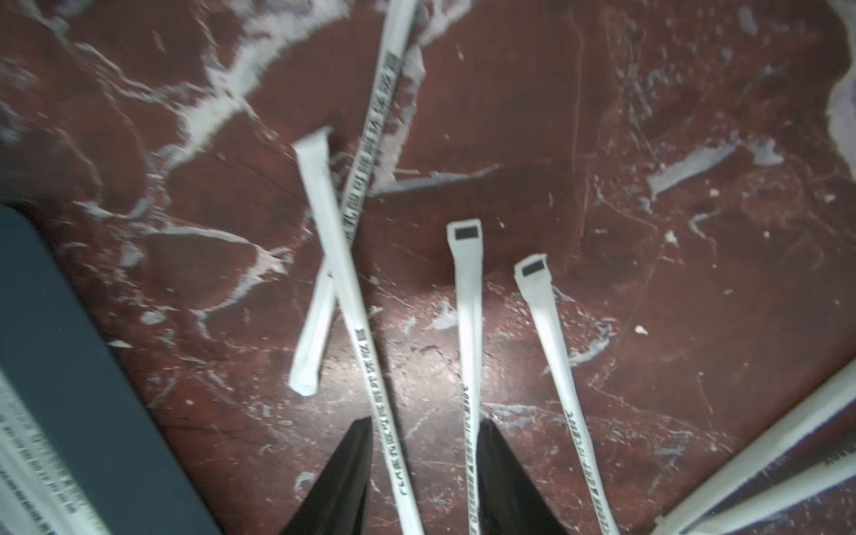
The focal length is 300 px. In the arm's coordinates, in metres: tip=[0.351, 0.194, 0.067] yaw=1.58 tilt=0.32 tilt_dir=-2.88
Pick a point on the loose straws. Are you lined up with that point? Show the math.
Loose straws: pixel (469, 324)
Where the gripper would land: (433, 355)
Gap right in the picture: about 0.017 m
Gap up in the picture: about 0.017 m
Picture right, in the arm's axes = (cos(yaw), sin(yaw)) = (cos(1.58), sin(1.58)) = (-0.009, 1.000)
Picture up, in the arm's axes = (-sin(yaw), cos(yaw)) = (-1.000, -0.009)
Move = gap right * picture right + gap up * picture up = 0.017 * (-0.009, 1.000) + 0.017 * (-1.000, -0.009) = (-0.017, 0.017) m
Target = tip + move = (0.351, 0.194) + (-0.017, 0.017) = (0.334, 0.211) m
Distance to move = sqrt((-0.017)^2 + 0.017^2) = 0.024 m
Lined up (within 0.02 m)? 0.024 >= 0.02, so no
